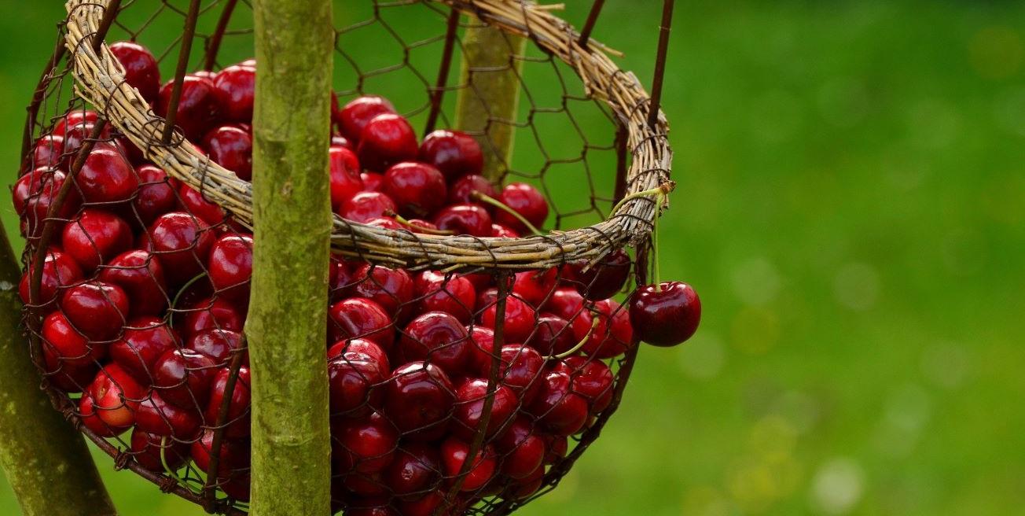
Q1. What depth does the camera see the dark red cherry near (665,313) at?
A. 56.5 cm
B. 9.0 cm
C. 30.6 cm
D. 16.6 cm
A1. A.

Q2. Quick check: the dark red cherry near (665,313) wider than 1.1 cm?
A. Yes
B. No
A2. A.

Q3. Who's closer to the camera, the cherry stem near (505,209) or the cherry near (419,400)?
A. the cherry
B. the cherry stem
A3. A.

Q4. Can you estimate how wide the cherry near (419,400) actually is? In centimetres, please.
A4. 2.5 cm.

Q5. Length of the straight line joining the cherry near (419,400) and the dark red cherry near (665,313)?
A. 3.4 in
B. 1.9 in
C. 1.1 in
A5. A.

